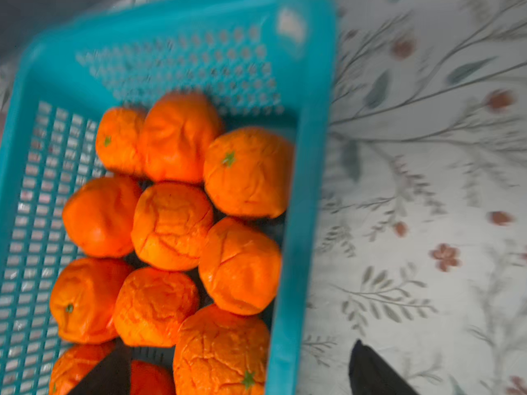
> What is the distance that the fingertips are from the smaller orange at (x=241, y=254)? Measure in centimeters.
About 9.0 centimeters from the smaller orange at (x=241, y=254).
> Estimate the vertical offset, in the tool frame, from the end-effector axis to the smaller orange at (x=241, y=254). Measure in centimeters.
Move the gripper 2.1 centimeters down.
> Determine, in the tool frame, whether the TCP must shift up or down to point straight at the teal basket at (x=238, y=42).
Move the gripper up.
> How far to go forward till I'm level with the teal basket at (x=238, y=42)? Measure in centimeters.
Looks like 16.4 centimeters.
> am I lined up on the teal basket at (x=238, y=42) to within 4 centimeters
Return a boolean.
false
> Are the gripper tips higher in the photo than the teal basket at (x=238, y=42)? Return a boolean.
False.
